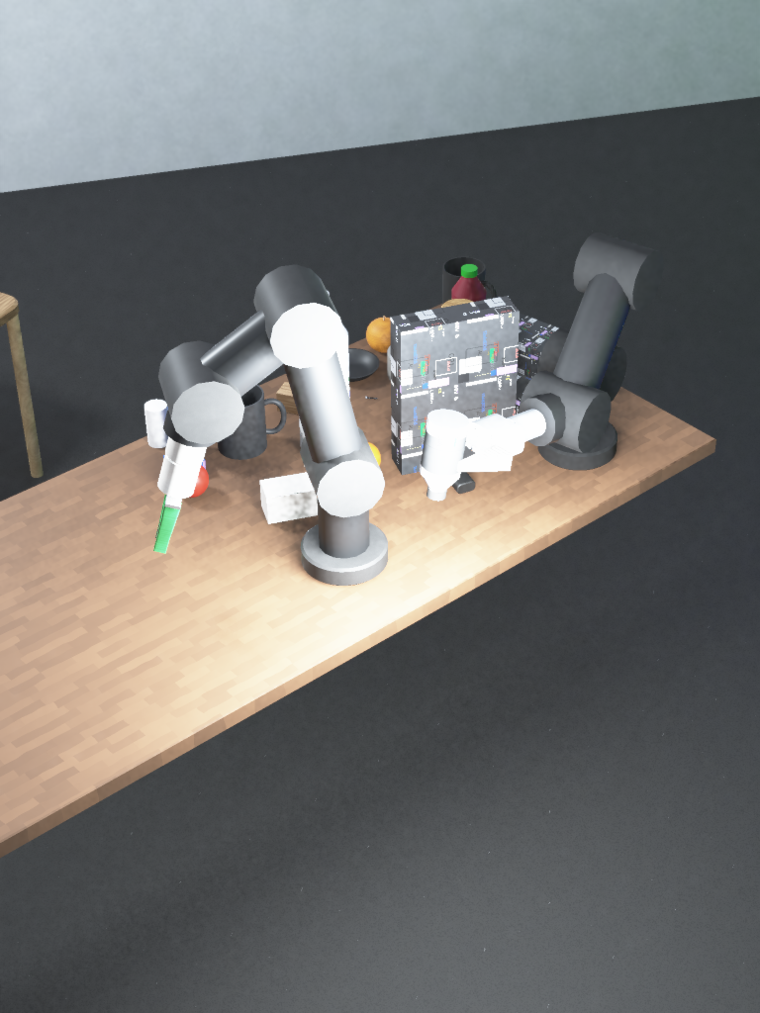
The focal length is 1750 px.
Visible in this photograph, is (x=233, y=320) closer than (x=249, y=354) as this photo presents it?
No

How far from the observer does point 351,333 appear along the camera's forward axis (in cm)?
455.3

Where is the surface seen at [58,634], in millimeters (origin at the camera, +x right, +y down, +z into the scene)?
(-488, 195, 2654)

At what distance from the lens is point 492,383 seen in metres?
2.923

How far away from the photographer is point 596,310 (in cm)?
284.5

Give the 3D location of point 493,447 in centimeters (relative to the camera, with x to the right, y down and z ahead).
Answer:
(17.2, -8.9, 265.2)

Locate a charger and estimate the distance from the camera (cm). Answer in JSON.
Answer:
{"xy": [464, 484], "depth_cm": 292.0}

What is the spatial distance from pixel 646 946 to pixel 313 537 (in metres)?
0.902

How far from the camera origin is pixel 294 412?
10.255 ft

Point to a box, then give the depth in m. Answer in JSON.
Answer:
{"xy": [450, 369], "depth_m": 2.880}

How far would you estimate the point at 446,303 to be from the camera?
10.507ft

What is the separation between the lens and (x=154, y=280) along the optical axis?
4793 millimetres

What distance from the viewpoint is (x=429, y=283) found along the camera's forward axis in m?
4.760

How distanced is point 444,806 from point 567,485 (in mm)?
671

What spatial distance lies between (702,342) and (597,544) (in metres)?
0.911

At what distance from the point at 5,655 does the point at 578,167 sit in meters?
3.200

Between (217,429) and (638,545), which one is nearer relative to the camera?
(217,429)

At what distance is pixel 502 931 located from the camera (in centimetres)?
297.2

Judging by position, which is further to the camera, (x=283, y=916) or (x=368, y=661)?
(x=368, y=661)
